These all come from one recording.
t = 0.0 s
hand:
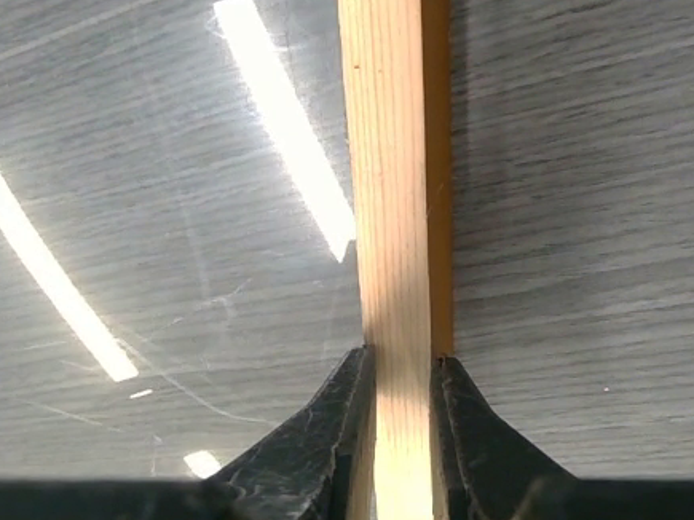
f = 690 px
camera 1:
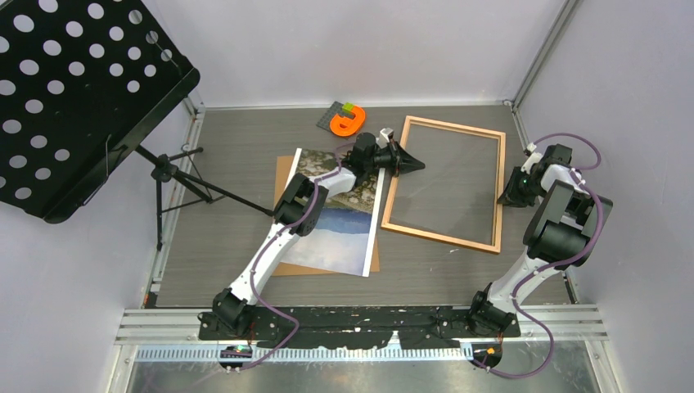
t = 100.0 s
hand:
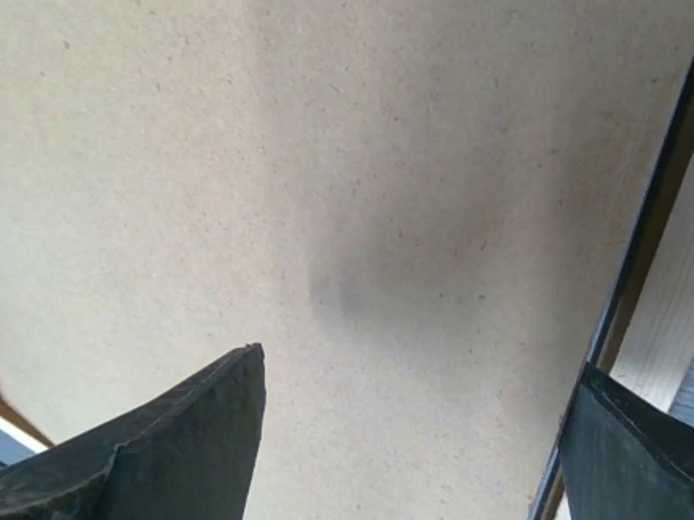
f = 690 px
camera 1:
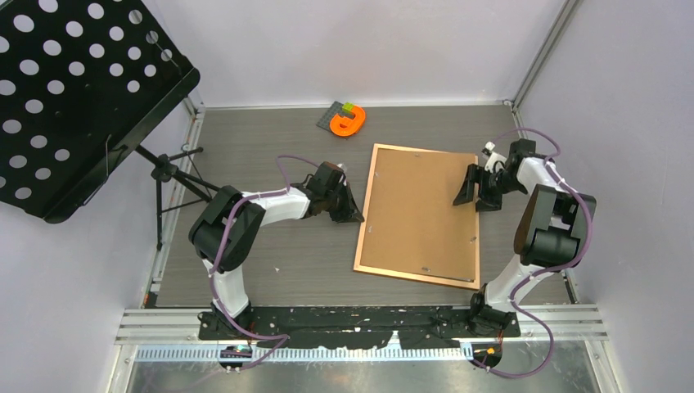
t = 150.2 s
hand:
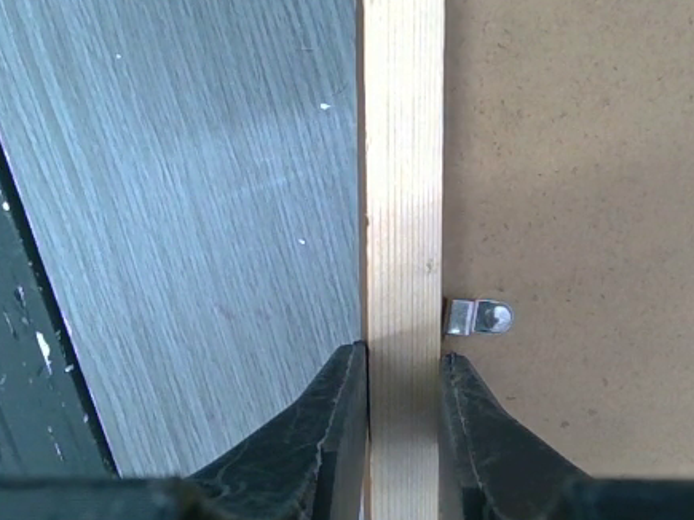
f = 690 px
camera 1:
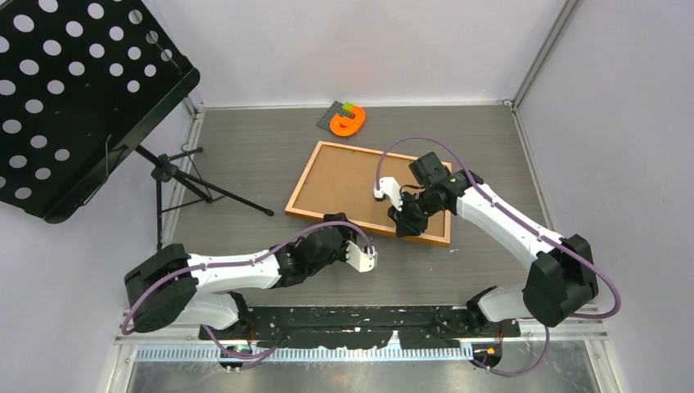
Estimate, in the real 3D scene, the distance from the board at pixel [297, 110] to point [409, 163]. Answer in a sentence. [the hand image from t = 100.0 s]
My estimate is 3 cm.
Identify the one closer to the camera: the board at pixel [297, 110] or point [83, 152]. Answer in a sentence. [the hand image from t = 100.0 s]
It's the board at pixel [297, 110].
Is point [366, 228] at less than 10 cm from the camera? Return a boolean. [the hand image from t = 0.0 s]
false
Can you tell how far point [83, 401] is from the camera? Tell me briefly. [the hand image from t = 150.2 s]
Estimated at 30 cm.
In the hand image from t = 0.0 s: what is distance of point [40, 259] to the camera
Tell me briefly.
Roughly 20 cm from the viewpoint.
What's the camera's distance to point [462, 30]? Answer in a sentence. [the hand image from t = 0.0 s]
Point [462, 30] sits about 13 cm away.
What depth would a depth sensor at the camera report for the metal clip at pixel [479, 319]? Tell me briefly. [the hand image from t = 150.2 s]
Close to 15 cm.
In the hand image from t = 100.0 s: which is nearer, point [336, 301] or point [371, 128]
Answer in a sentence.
Point [371, 128] is the nearer one.
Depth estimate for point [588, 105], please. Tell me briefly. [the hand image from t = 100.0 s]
13 cm, roughly.
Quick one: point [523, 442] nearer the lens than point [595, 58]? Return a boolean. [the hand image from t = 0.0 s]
true
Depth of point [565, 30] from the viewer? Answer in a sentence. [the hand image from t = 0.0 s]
I'd say 13 cm.
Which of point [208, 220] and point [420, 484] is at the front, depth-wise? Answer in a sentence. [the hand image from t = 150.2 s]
Point [420, 484] sits closer.
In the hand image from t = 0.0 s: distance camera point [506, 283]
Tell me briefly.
Approximately 15 cm.
